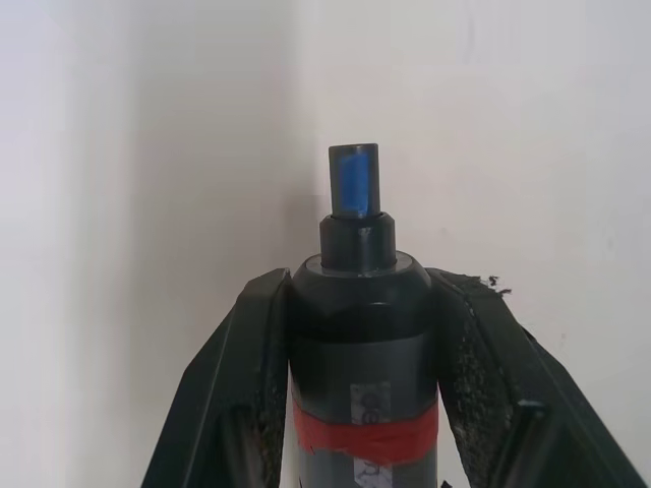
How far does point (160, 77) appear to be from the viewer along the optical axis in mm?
129

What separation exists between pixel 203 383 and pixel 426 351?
0.04 m

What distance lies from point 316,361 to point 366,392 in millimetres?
12

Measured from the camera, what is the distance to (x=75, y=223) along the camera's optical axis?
130 mm

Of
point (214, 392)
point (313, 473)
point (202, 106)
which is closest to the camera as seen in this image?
point (214, 392)

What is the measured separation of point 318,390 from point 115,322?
8.5 centimetres

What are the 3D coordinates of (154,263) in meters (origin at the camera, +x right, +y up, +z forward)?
(-0.058, -0.005, 0.132)

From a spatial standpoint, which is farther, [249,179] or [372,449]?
[249,179]

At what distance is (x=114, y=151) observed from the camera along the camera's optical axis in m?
0.13

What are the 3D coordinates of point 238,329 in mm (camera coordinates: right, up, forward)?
(-16, -15, 71)

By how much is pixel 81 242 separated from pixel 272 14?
0.10m

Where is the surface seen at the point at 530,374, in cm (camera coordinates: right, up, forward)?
(3.2, -2.0, 6.2)

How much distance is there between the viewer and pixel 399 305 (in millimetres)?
78

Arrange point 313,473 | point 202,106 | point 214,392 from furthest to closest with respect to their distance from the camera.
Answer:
point 202,106 → point 313,473 → point 214,392

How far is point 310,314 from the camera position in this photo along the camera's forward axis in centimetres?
8.2

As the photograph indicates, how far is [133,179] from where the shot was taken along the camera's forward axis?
0.13m

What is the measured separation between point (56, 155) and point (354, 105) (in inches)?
3.91

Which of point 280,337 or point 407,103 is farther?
point 407,103

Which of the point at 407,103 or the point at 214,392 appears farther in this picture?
the point at 407,103

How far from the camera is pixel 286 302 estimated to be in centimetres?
8.7

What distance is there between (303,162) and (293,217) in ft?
0.06

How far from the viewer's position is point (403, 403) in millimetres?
80

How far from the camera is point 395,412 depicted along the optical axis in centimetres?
8.0
